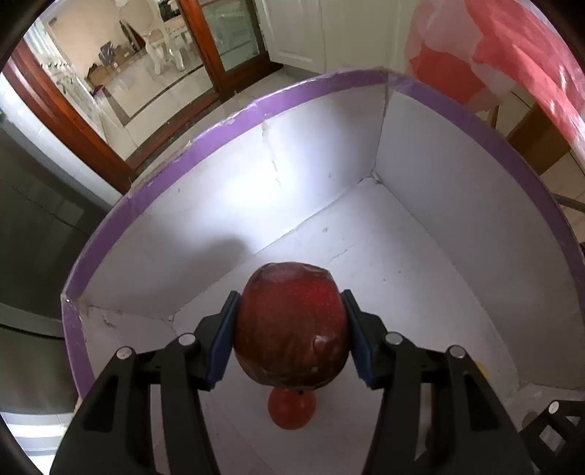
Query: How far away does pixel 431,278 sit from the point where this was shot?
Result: around 6.1 in
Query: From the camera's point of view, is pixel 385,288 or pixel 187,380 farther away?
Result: pixel 385,288
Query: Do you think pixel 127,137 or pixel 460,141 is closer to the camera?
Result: pixel 460,141
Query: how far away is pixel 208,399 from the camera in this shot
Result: around 5.5 in
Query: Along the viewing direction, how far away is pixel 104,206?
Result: around 31.1 in
